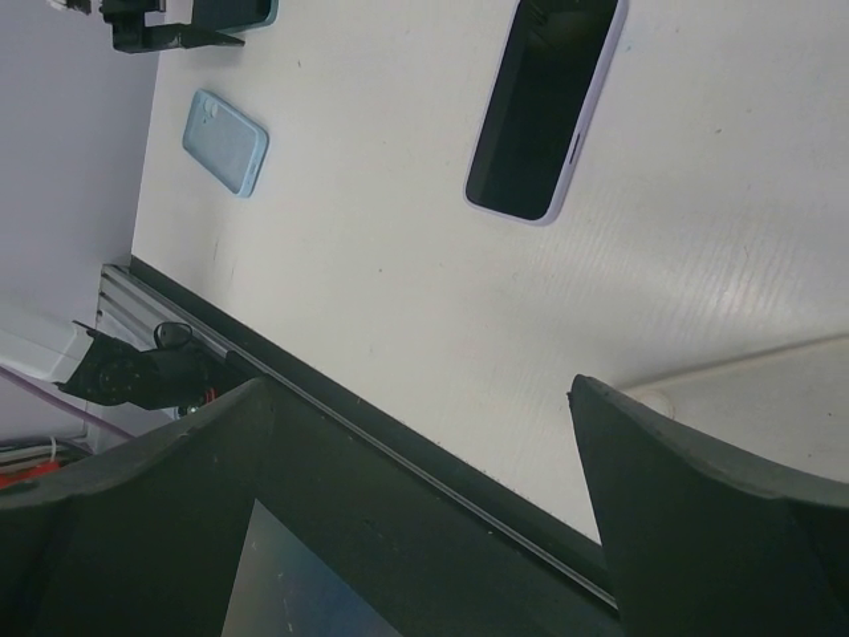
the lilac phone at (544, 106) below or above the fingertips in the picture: above
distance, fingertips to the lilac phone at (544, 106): 257 millimetres
